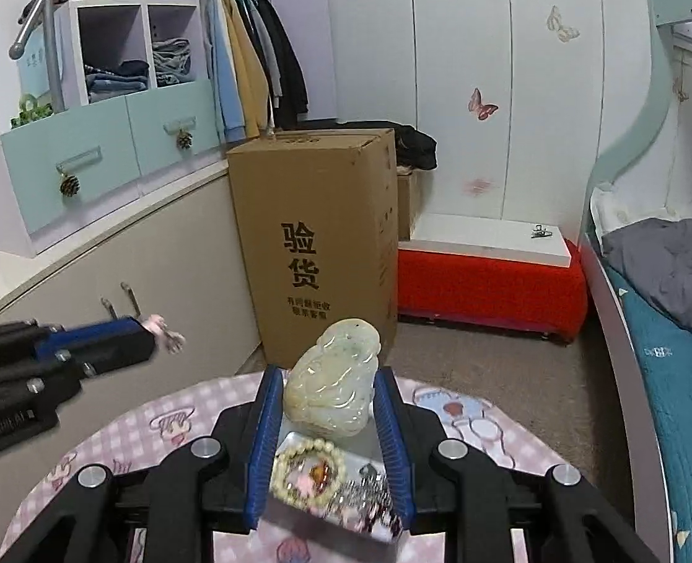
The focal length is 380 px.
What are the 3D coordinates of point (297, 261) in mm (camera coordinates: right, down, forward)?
(-150, -60, 1169)

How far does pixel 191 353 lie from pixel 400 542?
3.258 feet

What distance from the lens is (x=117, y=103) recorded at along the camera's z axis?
0.776 metres

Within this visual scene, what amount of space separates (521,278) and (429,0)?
3.790ft

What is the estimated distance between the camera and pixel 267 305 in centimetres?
130.5

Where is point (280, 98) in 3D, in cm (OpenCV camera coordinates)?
(-24.5, -70.4, 133.9)

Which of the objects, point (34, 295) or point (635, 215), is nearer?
point (34, 295)

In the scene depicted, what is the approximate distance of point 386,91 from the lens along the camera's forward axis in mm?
1473

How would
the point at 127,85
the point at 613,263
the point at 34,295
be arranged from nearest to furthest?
the point at 34,295 → the point at 127,85 → the point at 613,263

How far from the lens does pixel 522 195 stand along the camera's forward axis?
59.01 inches

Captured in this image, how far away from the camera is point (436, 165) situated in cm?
149.0

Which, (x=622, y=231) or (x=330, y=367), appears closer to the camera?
(x=330, y=367)

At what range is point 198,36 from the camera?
39.49 inches

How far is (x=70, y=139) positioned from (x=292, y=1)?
44.34 inches

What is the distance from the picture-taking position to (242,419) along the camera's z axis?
3.41 inches

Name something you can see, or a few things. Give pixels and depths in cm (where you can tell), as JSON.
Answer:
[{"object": "teal sheet", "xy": [673, 374]}, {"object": "pink charm", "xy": [159, 330]}, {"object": "pale green-white carved jade pendant", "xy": [333, 385], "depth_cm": 12.2}, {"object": "amber bead", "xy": [317, 473], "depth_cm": 30.3}]

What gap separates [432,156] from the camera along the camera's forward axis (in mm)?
1418

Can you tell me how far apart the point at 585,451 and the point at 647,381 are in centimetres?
41.5
